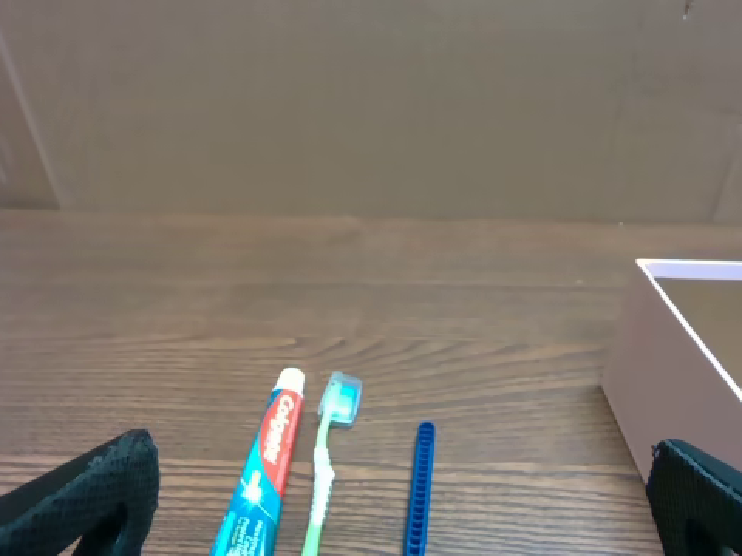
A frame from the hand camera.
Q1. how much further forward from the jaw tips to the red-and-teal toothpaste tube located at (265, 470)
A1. 0.129 meters along the approach axis.

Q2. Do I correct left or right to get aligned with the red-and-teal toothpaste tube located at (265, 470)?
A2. Hmm, left.

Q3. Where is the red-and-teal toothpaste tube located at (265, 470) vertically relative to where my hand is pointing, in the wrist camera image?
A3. Estimate: 0.142 meters down.

